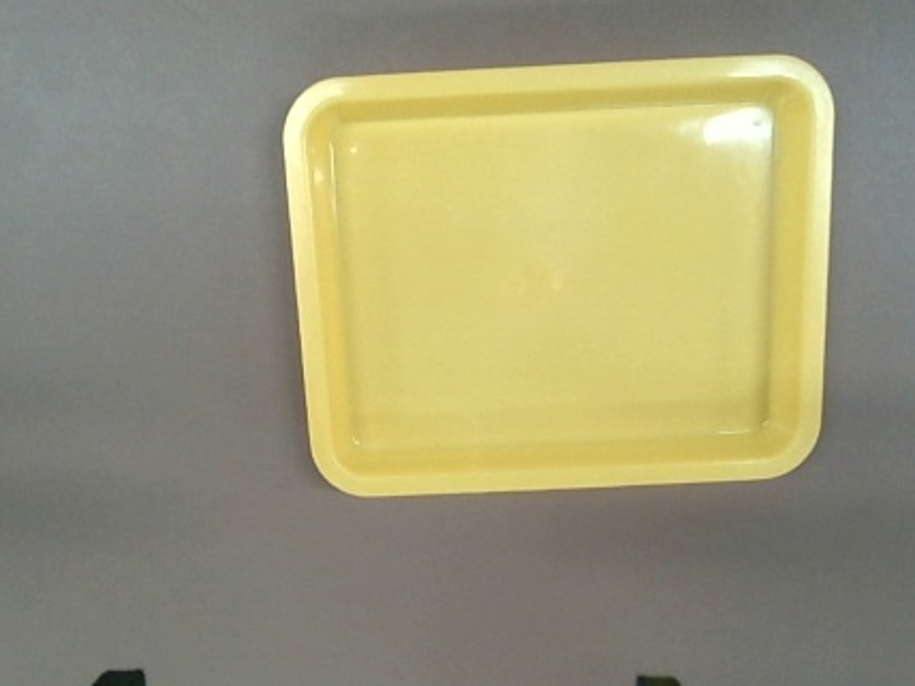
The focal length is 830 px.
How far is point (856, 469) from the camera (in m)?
0.566
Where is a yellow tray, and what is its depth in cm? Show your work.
Position in the image: (561, 261)
Endpoints: (298, 289), (825, 264)
Apparent size = √((825 − 298)² + (289 − 264)²) = 528 px
Real size ≈ 33.0 cm
Distance = focal length × real size ÷ apparent size = 830 × 33.0 ÷ 528 = 51.9 cm
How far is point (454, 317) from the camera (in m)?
0.549
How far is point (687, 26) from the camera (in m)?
0.509
